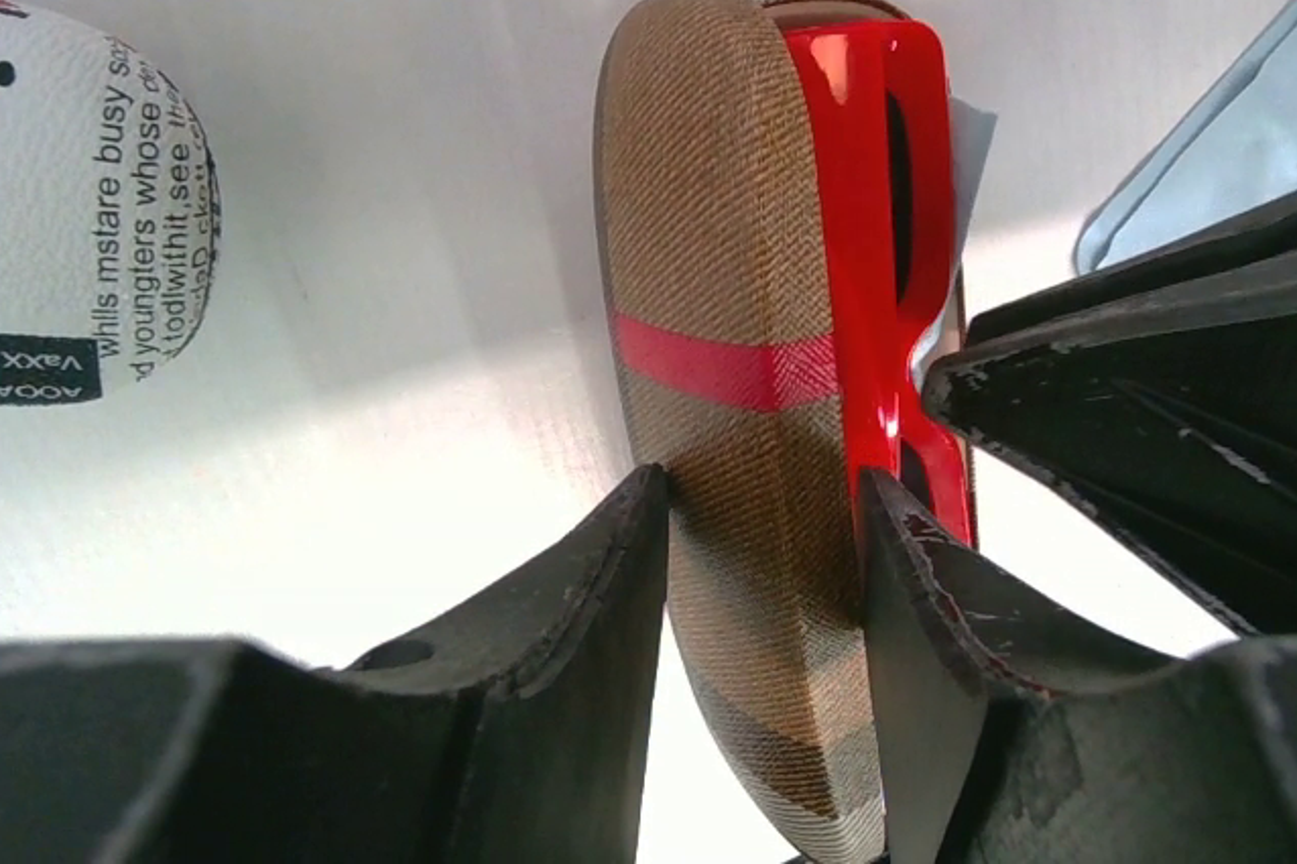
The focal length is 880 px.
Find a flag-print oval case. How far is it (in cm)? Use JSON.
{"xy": [27, 194], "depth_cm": 11.9}
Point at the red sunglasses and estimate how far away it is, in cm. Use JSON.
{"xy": [881, 194], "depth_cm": 14.9}
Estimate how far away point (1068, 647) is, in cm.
7.3
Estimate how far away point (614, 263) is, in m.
0.139
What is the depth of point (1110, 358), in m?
0.138
